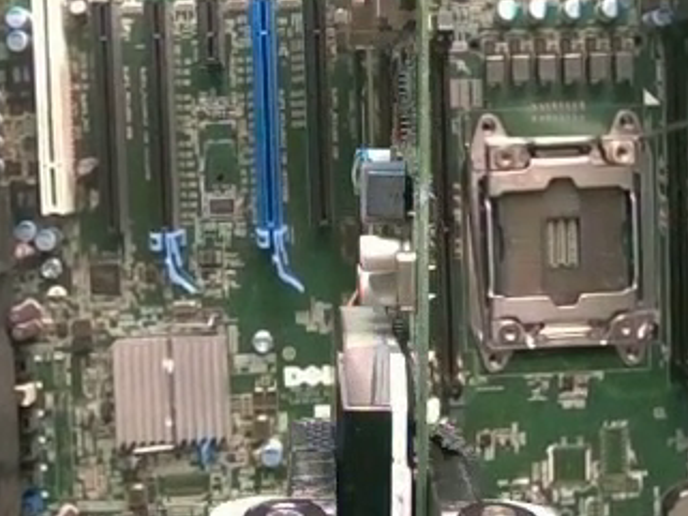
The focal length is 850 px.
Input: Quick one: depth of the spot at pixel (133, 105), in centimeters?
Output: I'd estimate 32.8cm.
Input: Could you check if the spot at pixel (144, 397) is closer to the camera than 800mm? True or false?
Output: True
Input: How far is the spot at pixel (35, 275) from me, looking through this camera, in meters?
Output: About 0.334m.
